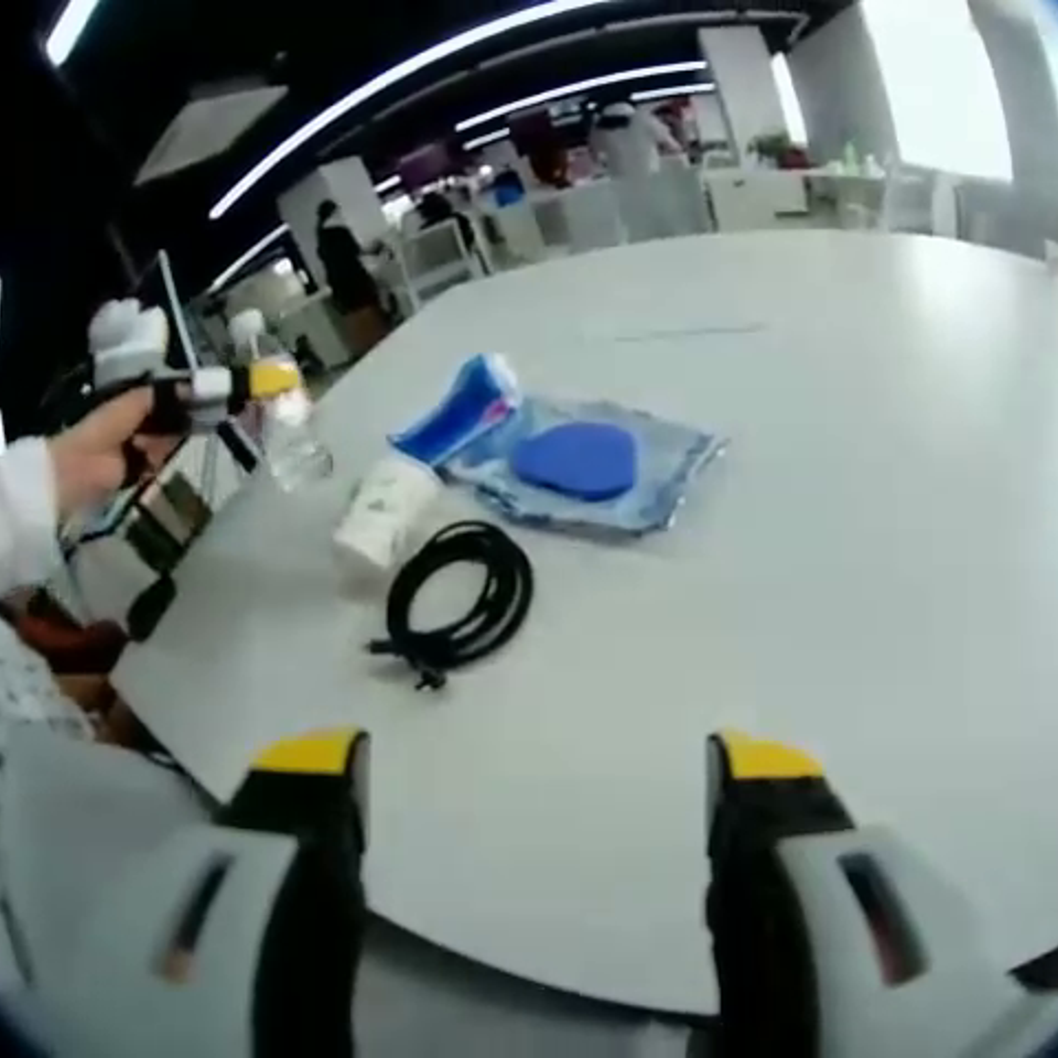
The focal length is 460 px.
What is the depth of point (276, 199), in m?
3.891
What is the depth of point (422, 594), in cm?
31.3
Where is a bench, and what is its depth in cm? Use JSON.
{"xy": [907, 508], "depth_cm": 21.9}
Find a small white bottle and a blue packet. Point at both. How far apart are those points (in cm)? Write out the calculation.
Small white bottle: at (386, 508), depth: about 31.6 cm
Blue packet: at (576, 461), depth: about 34.1 cm
Difference in the image plane: about 14.1 cm
Depth difference = 34.1 - 31.6 = 2.5 cm
Straight-line distance = sqrt(difference in the image plane^2 + depth difference^2) = sqrt(14.1^2 + 2.5^2) = 14.3 cm
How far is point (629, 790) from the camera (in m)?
0.179
